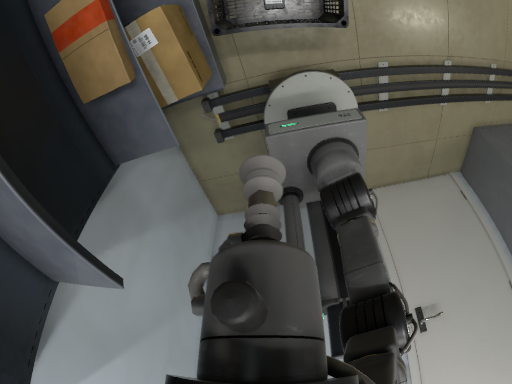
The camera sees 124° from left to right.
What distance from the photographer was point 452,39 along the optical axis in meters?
0.80

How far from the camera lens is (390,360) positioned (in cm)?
15.2

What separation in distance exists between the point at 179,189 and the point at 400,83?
1.41 m

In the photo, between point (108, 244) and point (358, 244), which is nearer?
point (358, 244)

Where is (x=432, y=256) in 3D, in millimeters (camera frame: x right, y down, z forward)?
(1081, 395, 1124)

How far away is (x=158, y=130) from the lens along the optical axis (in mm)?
650

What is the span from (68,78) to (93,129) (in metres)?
0.20

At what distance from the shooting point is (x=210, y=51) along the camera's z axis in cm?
87.6

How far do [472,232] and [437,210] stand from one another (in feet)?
1.04

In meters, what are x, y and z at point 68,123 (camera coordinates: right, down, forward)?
(-0.571, -0.209, 0.537)

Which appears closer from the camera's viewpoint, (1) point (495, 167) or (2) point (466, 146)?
(1) point (495, 167)

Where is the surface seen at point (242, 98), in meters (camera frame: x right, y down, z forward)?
(-0.069, -0.481, 1.146)

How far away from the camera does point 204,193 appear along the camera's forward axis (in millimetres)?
1685

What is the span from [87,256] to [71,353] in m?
0.47

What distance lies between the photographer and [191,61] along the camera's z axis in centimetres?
74.2

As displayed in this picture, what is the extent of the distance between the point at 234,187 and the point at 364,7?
4.503ft

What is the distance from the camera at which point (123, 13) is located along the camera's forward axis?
710mm

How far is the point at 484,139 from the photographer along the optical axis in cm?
106.6

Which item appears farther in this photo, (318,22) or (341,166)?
(318,22)

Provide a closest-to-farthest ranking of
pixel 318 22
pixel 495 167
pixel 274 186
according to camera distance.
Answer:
1. pixel 274 186
2. pixel 318 22
3. pixel 495 167

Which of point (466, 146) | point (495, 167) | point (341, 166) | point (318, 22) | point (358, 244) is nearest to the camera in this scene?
point (358, 244)

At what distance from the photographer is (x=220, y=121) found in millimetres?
1254

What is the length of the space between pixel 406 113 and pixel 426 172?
0.60m
